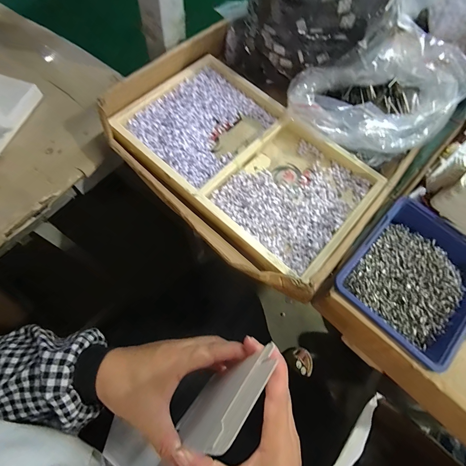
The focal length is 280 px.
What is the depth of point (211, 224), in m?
0.334
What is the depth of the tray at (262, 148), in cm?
36.9
